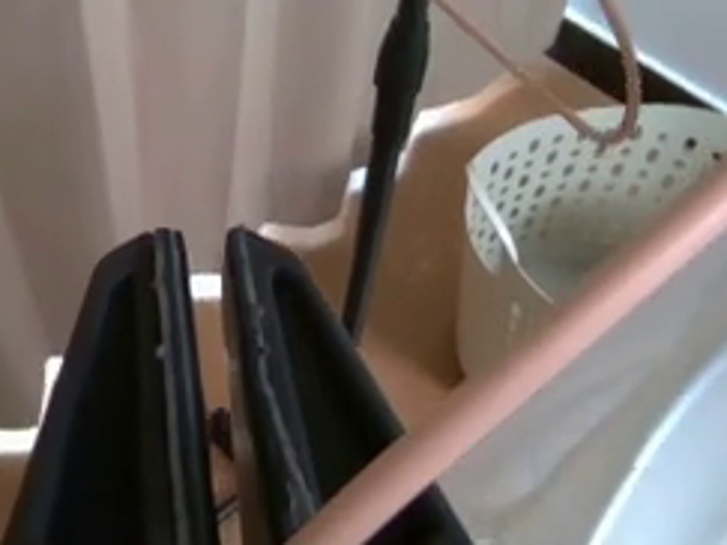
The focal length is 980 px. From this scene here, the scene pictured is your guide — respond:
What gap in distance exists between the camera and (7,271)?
1.011 meters

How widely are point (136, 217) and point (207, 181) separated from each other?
0.329 ft

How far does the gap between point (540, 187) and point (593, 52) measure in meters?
0.216

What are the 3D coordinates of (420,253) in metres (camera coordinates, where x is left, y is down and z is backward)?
(-0.080, -0.030, -1.613)

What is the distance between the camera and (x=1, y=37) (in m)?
0.807

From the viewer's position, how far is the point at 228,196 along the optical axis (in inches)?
47.99

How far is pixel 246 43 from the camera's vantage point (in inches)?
40.70

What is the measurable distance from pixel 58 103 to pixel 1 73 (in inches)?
3.16

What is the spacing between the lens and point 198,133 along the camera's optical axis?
108.7cm

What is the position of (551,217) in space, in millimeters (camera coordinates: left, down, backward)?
(-255, -78, -1497)

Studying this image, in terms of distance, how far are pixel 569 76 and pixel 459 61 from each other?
17.3cm

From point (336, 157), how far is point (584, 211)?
383mm

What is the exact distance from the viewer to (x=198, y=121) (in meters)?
1.070

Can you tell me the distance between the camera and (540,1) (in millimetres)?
1430

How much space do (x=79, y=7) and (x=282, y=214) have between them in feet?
1.801

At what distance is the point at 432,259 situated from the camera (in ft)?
5.270

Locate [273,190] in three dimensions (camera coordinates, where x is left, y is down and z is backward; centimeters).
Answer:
(12.1, -10.8, -128.4)

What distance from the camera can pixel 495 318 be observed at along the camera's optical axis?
1300mm
